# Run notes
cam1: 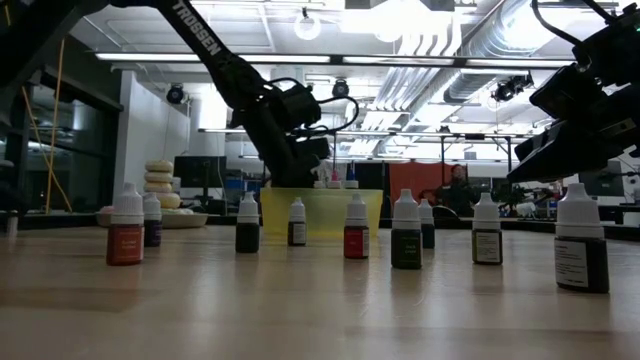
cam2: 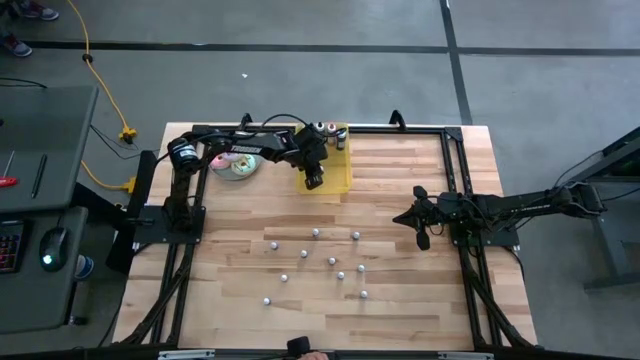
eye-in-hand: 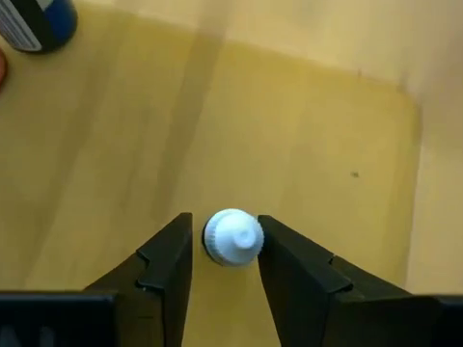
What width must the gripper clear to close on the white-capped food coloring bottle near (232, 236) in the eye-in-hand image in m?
0.02
